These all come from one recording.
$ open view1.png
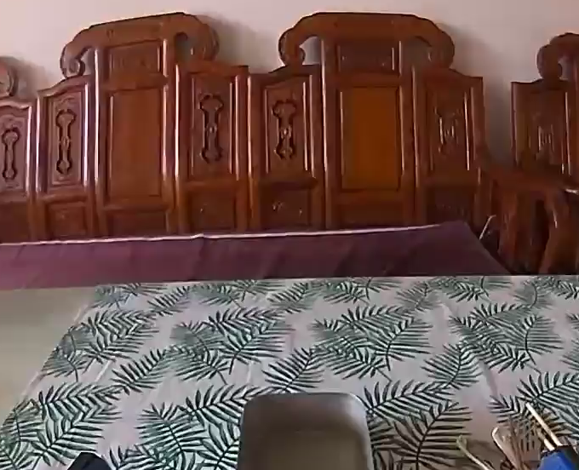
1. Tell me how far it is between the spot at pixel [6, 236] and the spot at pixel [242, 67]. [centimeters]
The real-world distance between the spot at pixel [6, 236] and the spot at pixel [242, 67] is approximately 95 cm.
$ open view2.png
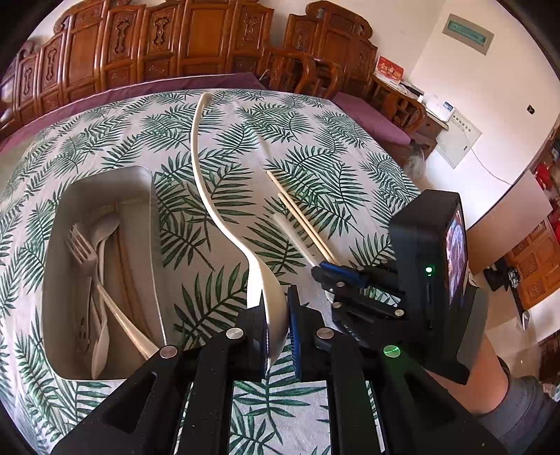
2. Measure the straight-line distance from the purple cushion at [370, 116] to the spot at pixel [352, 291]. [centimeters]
The purple cushion at [370, 116] and the spot at pixel [352, 291] are 114 cm apart.
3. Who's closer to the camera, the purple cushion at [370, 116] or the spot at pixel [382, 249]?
Of the spot at pixel [382, 249] and the purple cushion at [370, 116], the one nearer the lens is the spot at pixel [382, 249].
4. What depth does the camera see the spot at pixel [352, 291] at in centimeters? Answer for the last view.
The estimated depth of the spot at pixel [352, 291] from the camera is 17 cm.
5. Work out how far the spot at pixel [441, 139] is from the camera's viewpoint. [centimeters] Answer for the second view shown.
From where the picture was taken, the spot at pixel [441, 139] is about 125 cm away.
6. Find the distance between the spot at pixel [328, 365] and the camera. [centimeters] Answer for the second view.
The distance from the camera to the spot at pixel [328, 365] is 7 cm.
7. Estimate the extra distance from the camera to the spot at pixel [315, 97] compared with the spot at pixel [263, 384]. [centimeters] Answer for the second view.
How much farther the spot at pixel [315, 97] is than the spot at pixel [263, 384] from the camera: 44 cm.
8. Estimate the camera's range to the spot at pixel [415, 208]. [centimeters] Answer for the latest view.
The spot at pixel [415, 208] lies at roughly 10 cm from the camera.
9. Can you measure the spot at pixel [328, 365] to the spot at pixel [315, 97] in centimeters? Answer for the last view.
The segment joining the spot at pixel [328, 365] and the spot at pixel [315, 97] has a length of 75 cm.
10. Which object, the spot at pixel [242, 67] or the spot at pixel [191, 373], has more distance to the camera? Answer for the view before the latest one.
Between the spot at pixel [242, 67] and the spot at pixel [191, 373], the one lying at greater depth is the spot at pixel [242, 67].
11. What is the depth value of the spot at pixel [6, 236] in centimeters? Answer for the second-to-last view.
From the lens, the spot at pixel [6, 236] is about 160 cm away.
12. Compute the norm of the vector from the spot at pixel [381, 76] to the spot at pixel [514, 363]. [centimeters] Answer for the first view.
The distance from the spot at pixel [381, 76] to the spot at pixel [514, 363] is 108 cm.
